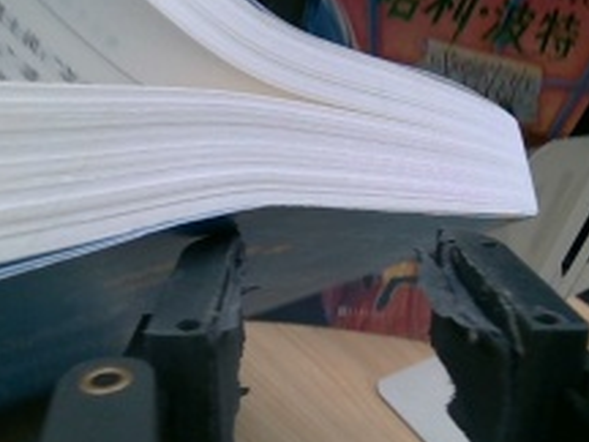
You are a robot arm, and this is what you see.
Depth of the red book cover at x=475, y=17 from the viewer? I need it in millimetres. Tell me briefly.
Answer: The red book cover at x=475, y=17 is at a depth of 292 mm.
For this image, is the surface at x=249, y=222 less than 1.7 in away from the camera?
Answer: no
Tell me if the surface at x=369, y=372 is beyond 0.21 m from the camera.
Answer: yes
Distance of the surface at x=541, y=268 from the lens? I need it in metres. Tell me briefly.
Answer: Relative to the camera, the surface at x=541, y=268 sits at a depth of 0.408 m.
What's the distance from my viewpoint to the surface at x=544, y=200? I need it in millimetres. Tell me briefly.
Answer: From the viewpoint of this photo, the surface at x=544, y=200 is 398 mm away.
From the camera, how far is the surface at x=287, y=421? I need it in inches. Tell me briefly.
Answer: The surface at x=287, y=421 lies at roughly 12.2 in from the camera.
